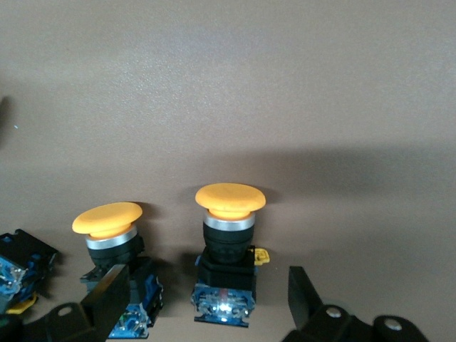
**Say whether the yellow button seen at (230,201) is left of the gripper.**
no

